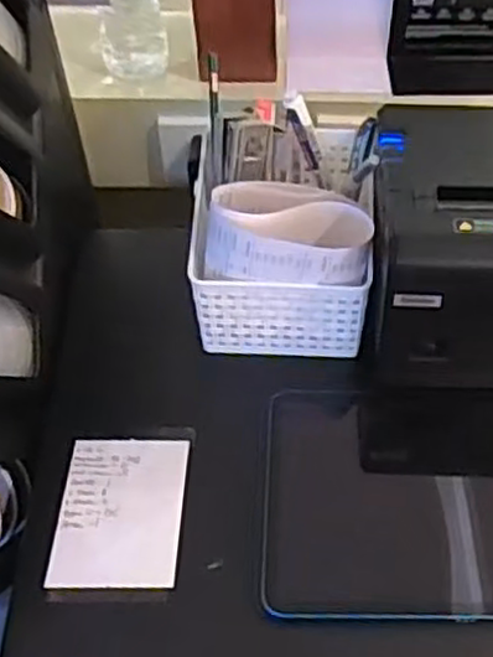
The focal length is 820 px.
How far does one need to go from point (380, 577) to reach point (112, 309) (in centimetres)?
36.4

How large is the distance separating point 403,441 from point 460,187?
0.700 ft

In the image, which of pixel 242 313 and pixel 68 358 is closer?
pixel 242 313

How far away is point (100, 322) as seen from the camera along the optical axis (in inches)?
32.25

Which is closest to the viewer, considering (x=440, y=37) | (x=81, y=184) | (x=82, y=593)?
(x=82, y=593)

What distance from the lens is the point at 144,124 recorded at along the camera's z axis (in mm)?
839

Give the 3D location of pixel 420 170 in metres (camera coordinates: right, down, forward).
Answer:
(0.120, -0.107, 0.574)

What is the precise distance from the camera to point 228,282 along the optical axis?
601 mm

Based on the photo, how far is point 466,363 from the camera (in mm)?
580

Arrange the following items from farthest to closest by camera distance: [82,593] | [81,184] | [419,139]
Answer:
[81,184]
[419,139]
[82,593]

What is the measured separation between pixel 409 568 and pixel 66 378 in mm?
363

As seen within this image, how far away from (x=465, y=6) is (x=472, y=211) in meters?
0.361

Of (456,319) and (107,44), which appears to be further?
(107,44)

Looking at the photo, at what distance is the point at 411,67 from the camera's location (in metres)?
0.858

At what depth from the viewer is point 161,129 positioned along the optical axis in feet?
2.759

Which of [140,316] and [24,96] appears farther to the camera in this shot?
[140,316]

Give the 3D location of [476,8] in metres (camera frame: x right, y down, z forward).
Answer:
(0.221, -0.303, 0.814)

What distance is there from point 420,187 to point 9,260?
0.295 meters

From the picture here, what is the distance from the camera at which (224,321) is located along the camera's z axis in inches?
24.44

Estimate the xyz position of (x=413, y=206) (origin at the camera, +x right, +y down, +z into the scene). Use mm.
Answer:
(109, -79, 543)

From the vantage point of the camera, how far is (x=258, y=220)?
583 mm

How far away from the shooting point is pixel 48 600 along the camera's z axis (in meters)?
0.505

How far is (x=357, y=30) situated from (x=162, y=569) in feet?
1.855
